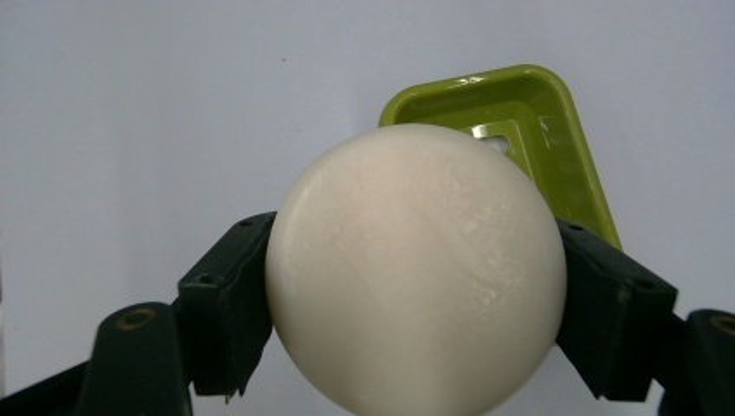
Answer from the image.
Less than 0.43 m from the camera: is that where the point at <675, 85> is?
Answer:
yep
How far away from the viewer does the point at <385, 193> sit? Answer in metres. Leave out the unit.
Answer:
0.074
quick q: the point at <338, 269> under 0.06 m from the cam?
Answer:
nope
